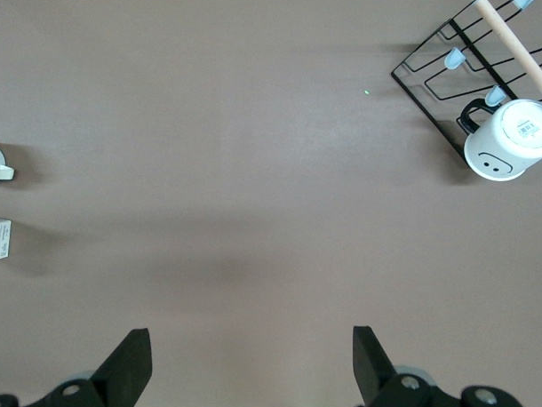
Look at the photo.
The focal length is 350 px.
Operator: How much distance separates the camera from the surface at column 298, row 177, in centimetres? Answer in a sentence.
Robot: The z-distance from the camera to the surface at column 298, row 177 is 61.7 centimetres.
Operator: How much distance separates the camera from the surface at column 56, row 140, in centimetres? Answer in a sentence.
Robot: The z-distance from the camera to the surface at column 56, row 140 is 62.2 centimetres.
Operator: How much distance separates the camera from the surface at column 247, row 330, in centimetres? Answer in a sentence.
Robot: The z-distance from the camera to the surface at column 247, row 330 is 65.2 centimetres.
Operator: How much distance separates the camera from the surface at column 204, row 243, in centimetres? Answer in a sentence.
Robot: The z-distance from the camera to the surface at column 204, row 243 is 63.5 centimetres.
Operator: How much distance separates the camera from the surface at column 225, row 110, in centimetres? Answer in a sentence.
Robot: The z-distance from the camera to the surface at column 225, row 110 is 60.7 centimetres.
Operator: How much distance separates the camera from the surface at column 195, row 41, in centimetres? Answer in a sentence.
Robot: The z-distance from the camera to the surface at column 195, row 41 is 59.5 centimetres.
